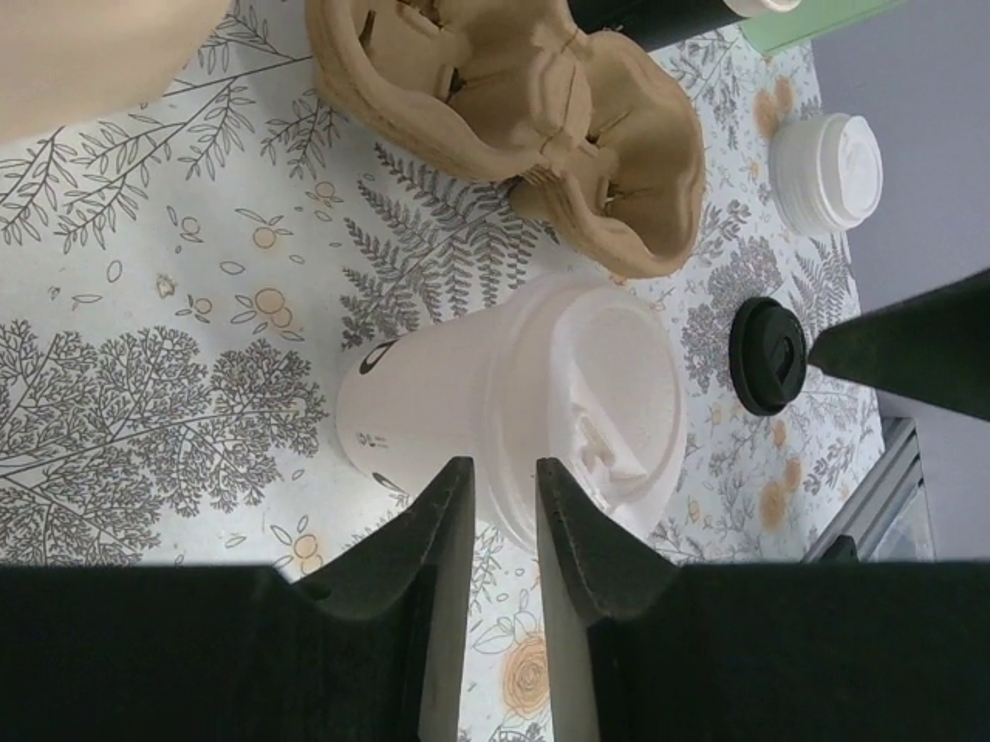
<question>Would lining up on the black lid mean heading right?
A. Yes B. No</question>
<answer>A. Yes</answer>
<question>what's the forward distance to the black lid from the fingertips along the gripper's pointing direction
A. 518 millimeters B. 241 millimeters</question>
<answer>B. 241 millimeters</answer>
